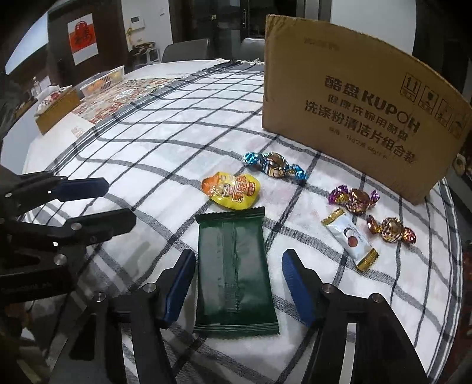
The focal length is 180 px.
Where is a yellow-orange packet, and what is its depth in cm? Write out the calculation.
Pixel: (235, 192)
Opposite edges: (202, 188), (257, 193)
Size in pixels = sqrt((257 - 202)^2 + (193 - 188)^2) = 55 px
Actual size: about 4.7 cm
Depth = focal length * actual size / size in pixels = 180 * 4.7 / 55 = 15.4 cm
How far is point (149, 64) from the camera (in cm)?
144.2
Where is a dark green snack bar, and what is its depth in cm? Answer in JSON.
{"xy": [235, 305], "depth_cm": 10.1}
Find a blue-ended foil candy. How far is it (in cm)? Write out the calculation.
Pixel: (273, 163)
Opposite edges: (270, 176), (280, 155)
Size in pixels = sqrt((280 - 270)^2 + (176 - 155)^2) = 23 px
Actual size: about 2.3 cm
Depth = focal length * actual size / size in pixels = 180 * 2.3 / 23 = 18.0 cm
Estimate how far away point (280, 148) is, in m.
0.202
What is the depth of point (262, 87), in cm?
33.7
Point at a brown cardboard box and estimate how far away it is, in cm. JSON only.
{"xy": [341, 92], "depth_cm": 12.8}
